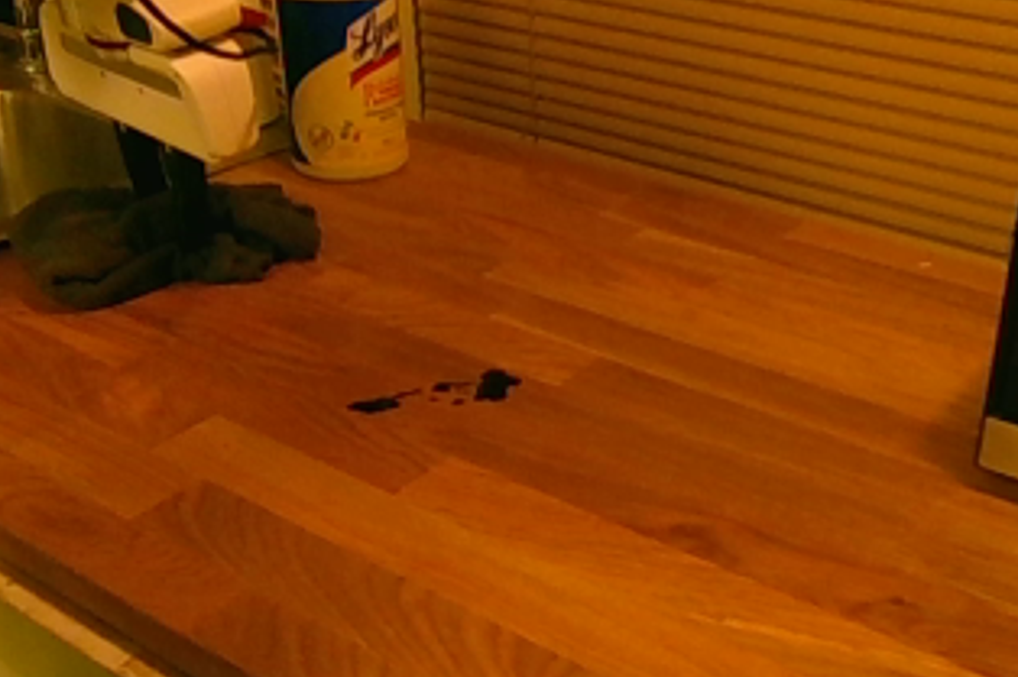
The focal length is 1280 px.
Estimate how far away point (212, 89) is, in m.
0.816
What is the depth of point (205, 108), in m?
0.816
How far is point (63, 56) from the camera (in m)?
0.911
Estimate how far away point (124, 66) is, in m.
0.863
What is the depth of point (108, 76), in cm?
88.0
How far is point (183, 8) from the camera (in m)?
0.801
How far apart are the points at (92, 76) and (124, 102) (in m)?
0.038
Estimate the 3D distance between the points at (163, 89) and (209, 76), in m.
0.049
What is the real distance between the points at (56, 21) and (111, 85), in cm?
6.3
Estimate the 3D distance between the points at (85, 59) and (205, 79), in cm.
13.8
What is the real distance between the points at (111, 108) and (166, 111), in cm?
7.5
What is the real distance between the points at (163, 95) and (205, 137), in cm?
4.8
